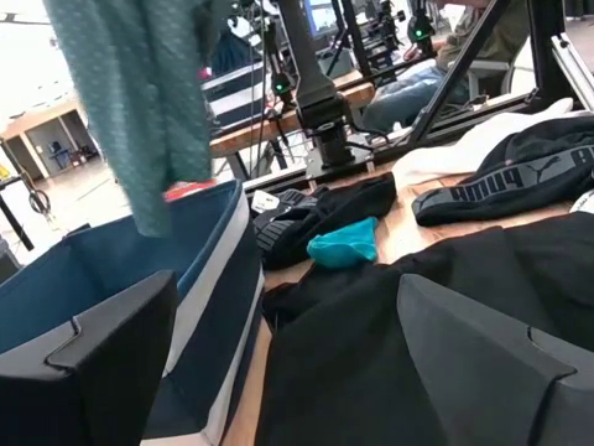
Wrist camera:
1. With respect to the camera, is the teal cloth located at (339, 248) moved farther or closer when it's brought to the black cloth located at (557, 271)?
closer
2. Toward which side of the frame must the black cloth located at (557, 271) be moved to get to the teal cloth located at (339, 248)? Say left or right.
left
